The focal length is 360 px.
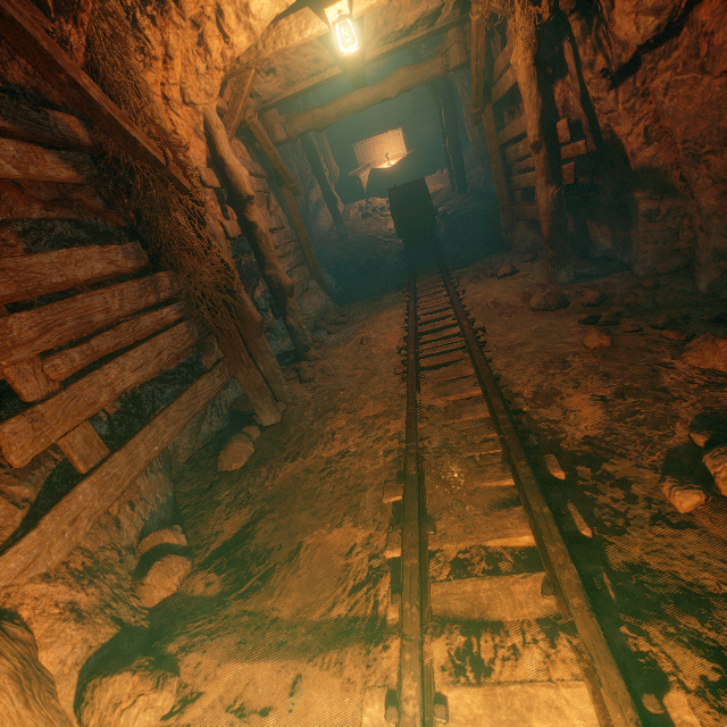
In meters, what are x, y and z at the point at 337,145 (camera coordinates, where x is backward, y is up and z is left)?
(-15.45, 9.25, 1.09)

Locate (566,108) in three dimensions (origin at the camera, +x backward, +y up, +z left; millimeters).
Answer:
(-5289, 3711, -2950)

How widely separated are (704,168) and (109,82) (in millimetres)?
5319

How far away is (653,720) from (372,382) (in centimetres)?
333

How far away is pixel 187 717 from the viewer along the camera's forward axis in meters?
1.65

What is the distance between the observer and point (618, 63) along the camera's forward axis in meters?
3.65

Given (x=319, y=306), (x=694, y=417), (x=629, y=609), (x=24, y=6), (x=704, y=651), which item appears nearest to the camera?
(x=704, y=651)

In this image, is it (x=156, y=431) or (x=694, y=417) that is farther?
(x=156, y=431)

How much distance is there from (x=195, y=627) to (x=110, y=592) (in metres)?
0.57

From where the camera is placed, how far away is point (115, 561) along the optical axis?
8.02 feet

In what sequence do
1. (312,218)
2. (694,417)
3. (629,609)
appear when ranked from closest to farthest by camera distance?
(629,609), (694,417), (312,218)

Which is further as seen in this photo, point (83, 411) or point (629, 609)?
point (83, 411)

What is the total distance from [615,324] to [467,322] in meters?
1.62

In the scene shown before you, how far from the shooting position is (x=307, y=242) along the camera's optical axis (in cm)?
805

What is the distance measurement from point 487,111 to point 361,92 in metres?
2.40

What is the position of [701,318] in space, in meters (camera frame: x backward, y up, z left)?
(-3.43, 0.42, -3.18)

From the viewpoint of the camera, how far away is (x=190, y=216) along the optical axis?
388 centimetres

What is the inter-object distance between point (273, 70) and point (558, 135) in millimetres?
4707

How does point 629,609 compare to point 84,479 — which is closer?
point 629,609

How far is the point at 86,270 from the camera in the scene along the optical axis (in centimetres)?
262

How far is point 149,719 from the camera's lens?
1.57 meters

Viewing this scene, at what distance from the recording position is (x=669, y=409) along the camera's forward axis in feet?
7.93

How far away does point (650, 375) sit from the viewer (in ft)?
8.76
